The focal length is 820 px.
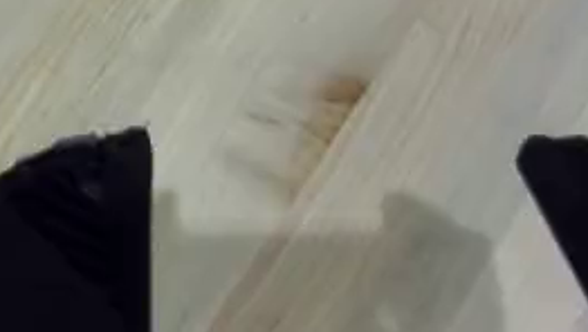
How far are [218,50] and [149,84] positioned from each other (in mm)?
40

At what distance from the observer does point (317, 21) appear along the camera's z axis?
42.7cm

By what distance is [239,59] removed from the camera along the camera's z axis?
1.384ft

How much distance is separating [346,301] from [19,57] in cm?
20.8

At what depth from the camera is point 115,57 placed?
0.418 metres

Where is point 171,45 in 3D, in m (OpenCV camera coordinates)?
(-0.064, -0.063, 0.421)

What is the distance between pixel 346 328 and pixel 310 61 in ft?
0.434

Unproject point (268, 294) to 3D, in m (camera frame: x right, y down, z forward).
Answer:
(-0.014, 0.062, 0.405)

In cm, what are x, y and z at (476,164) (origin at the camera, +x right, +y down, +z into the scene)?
(8.7, -0.1, 42.1)

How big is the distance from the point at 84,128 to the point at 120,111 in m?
0.021

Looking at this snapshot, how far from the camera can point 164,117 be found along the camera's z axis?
415 mm

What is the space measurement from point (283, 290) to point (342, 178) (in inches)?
2.44

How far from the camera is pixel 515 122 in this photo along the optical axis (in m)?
0.425

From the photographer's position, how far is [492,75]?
428mm

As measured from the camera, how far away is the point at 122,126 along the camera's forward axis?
1.350 ft

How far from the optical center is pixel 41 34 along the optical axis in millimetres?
418

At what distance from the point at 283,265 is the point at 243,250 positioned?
0.068 feet

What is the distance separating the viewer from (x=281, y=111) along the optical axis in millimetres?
419
